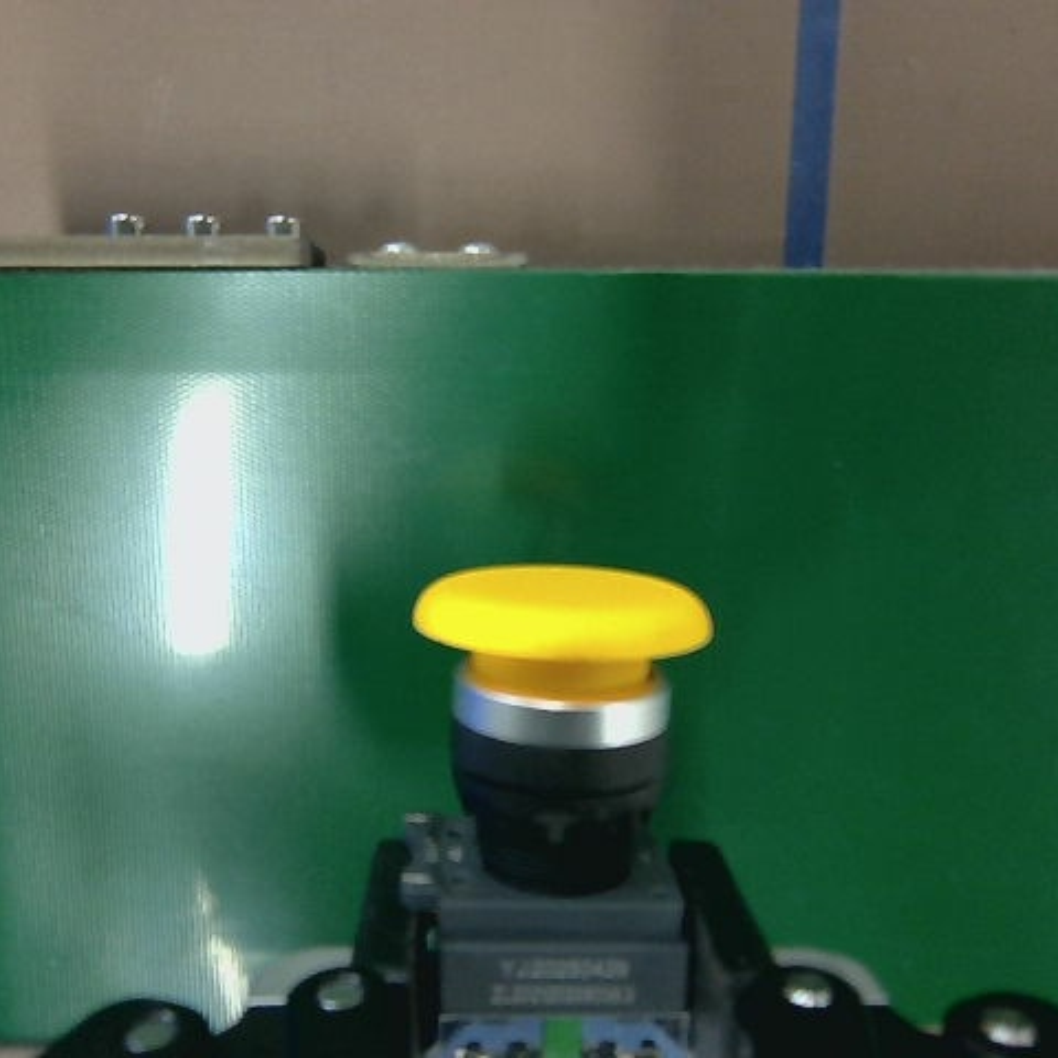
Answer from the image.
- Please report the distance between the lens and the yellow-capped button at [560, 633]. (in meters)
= 0.140
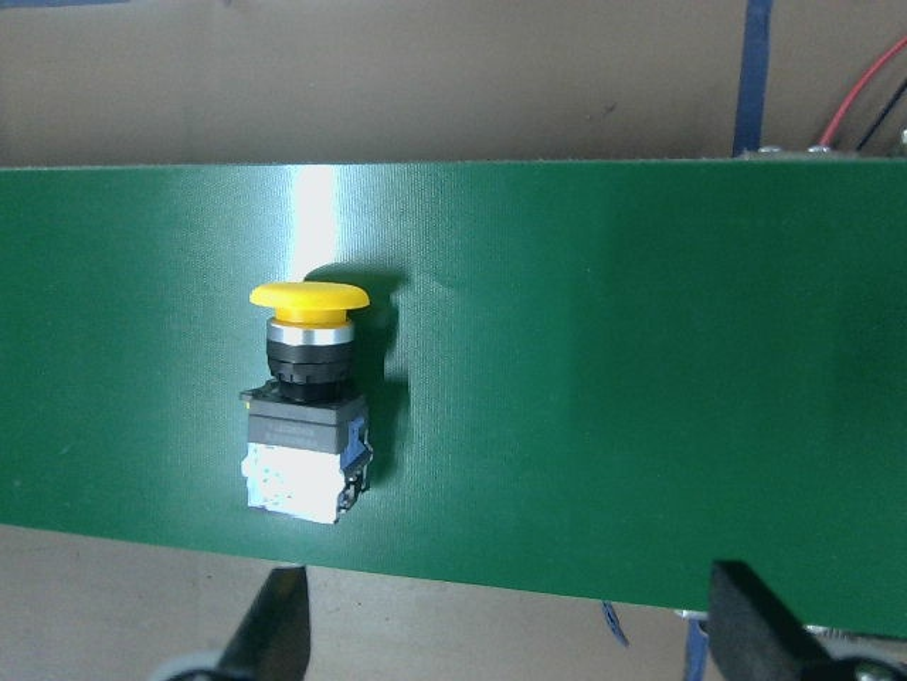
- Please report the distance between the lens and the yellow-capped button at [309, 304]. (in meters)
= 0.213
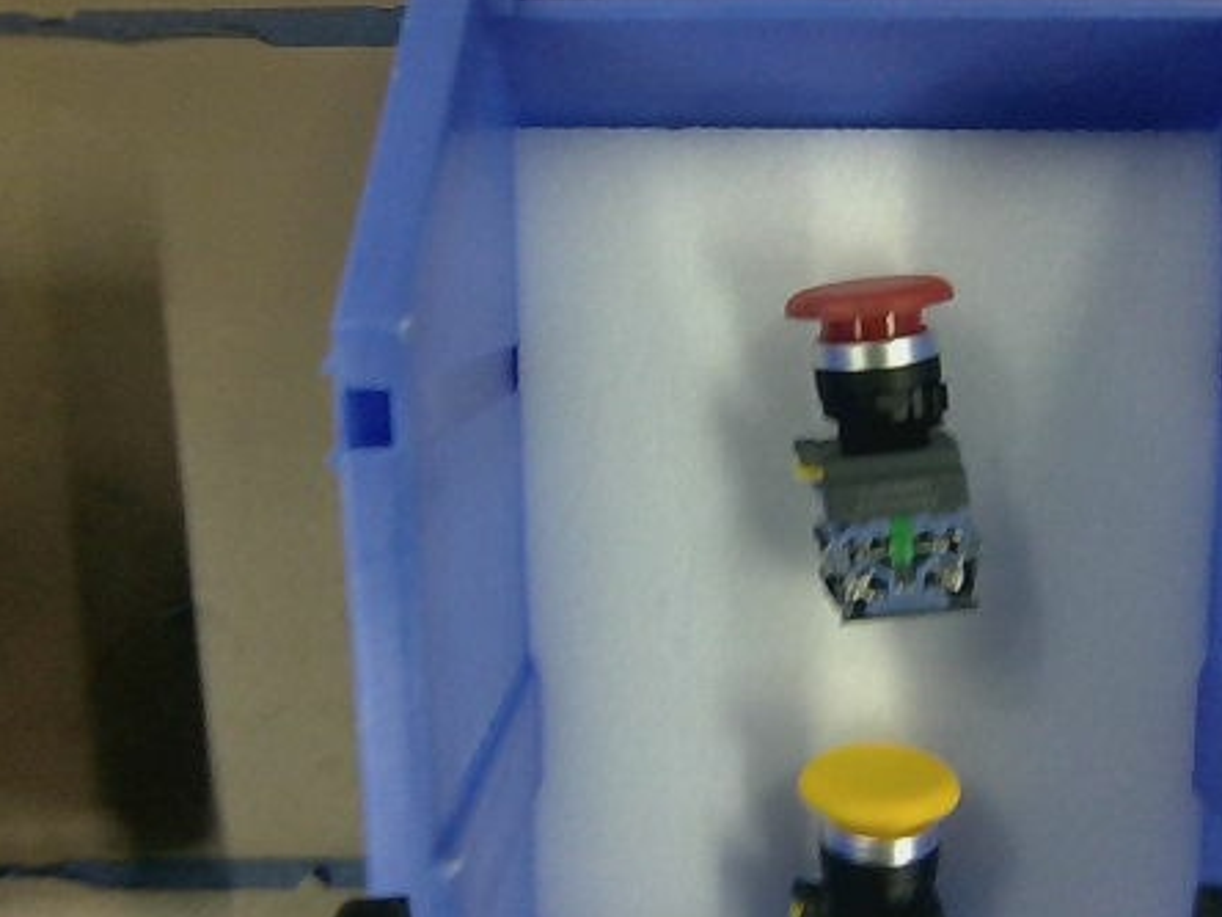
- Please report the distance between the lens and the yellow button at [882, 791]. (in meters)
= 0.313
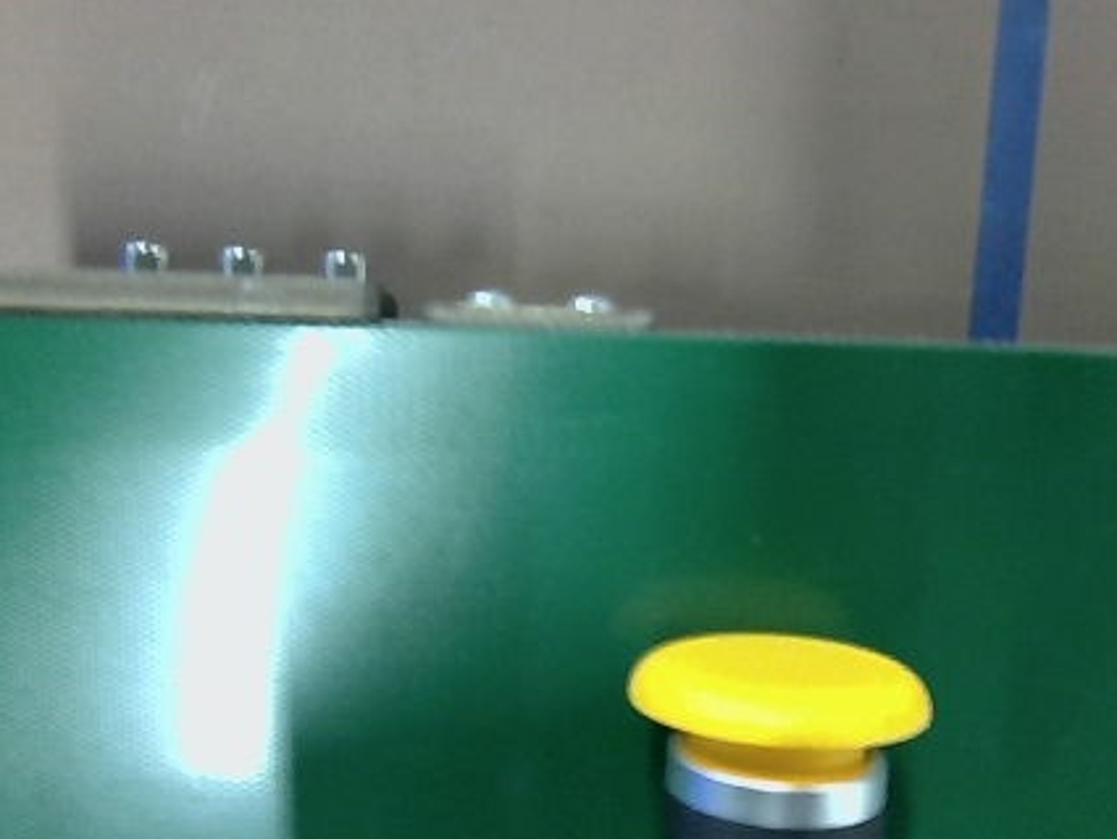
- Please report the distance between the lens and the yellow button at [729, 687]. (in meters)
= 0.169
